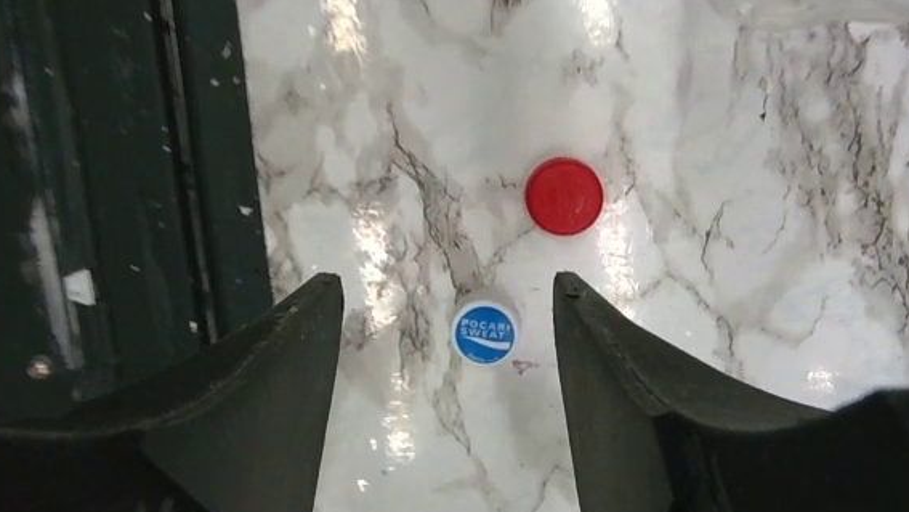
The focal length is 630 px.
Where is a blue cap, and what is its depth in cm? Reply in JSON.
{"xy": [484, 333], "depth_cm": 26.1}
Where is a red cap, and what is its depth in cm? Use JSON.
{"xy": [565, 196], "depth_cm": 25.6}
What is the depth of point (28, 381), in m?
0.291
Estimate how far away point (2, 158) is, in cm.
27.7
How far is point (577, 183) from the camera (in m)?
0.255
